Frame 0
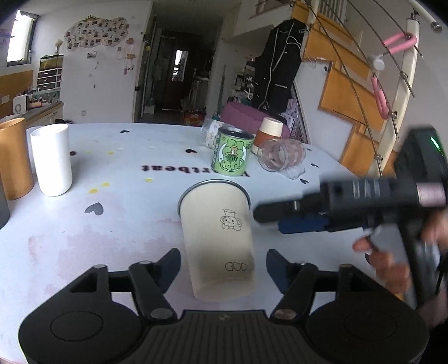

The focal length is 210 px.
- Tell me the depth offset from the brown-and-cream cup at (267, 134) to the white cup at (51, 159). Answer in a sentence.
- I'd say -30.8 centimetres.
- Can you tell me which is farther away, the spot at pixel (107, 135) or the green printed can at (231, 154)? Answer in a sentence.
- It's the spot at pixel (107, 135).
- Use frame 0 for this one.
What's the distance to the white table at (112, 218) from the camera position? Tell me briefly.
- 24.4 centimetres, roughly.
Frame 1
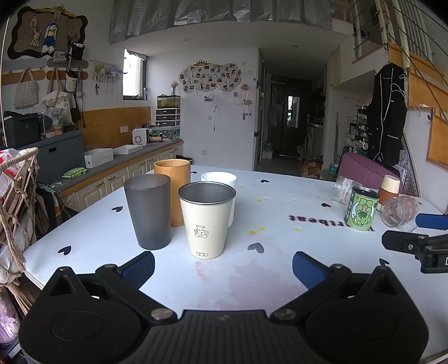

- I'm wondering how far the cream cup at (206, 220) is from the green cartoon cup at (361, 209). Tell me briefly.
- About 34.1 centimetres apart.
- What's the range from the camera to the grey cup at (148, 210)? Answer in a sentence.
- The camera is 29.4 centimetres from the grey cup at (148, 210).
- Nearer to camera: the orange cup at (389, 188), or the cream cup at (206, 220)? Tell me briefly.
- The cream cup, it seems.
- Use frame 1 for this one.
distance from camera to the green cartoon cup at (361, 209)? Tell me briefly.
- Approximately 38.4 centimetres.
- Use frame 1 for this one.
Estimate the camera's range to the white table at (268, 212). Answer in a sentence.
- Its depth is about 47.1 centimetres.
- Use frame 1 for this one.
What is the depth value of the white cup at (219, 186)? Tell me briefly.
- Close to 31.5 centimetres.
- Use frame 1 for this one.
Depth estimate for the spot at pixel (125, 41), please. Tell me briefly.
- 173.2 centimetres from the camera.
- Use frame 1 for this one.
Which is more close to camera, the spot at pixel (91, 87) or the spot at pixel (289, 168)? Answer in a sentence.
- The spot at pixel (91, 87) is closer.
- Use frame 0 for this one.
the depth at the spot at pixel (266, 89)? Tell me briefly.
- 114.2 centimetres from the camera.
